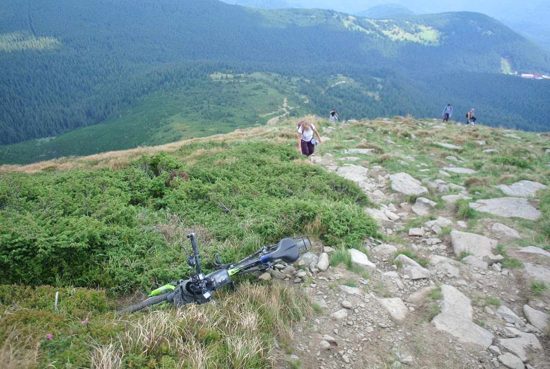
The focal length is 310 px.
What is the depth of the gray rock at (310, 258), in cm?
539.1
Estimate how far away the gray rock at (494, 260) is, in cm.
526.6
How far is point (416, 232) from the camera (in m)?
6.461
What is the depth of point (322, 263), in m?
5.199
